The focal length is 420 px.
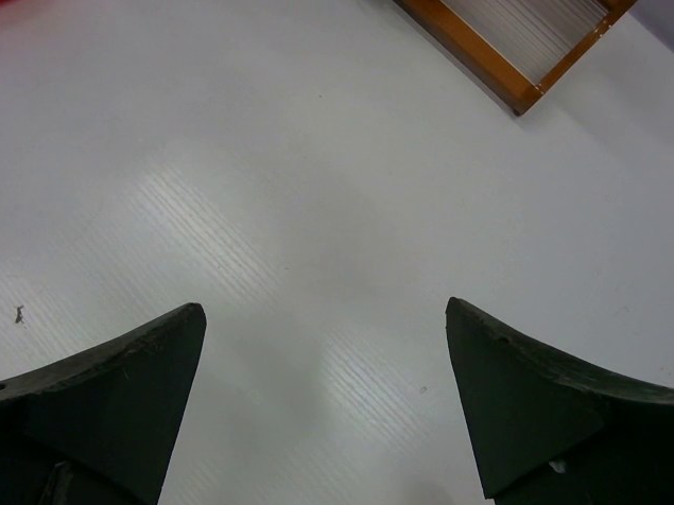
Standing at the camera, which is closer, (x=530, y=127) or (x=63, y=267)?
(x=63, y=267)

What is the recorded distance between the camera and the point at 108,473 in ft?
0.29

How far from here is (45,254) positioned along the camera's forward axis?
29.7 cm

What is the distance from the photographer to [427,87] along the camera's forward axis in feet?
1.27

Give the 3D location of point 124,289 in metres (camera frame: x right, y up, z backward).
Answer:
(-0.152, -0.026, -0.299)

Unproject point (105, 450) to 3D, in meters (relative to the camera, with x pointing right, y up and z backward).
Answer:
(-0.048, -0.041, -0.086)

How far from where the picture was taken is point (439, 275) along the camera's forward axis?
33.9cm

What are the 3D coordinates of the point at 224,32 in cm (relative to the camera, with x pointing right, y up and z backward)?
(-9.9, 19.3, -36.7)

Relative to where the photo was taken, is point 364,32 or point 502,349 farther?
point 364,32

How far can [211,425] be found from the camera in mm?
284

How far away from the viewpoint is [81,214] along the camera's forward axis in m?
0.31

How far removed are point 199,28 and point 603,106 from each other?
39.2 centimetres

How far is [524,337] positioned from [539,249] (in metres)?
0.29

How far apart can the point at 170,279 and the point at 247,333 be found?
6.9 cm

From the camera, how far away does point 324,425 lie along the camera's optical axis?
11.64 inches

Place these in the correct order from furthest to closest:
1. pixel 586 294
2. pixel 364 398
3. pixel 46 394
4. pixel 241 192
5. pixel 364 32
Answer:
pixel 364 32 → pixel 586 294 → pixel 241 192 → pixel 364 398 → pixel 46 394

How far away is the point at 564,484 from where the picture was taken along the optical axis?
0.07m

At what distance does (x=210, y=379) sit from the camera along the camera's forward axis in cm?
29.2

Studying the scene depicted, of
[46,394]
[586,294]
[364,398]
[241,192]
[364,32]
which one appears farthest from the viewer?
[364,32]

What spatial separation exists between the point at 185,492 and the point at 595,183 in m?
0.42

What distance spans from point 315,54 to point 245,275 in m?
0.21

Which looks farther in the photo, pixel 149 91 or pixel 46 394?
pixel 149 91

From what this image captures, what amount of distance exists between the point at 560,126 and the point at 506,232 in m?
0.13
